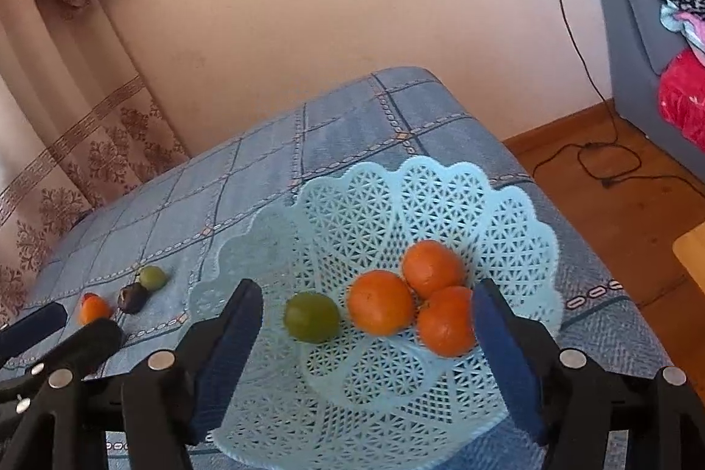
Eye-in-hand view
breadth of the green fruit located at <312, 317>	3 cm
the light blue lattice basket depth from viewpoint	18 cm
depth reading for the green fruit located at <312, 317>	21 cm
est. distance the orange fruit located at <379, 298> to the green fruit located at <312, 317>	4 cm
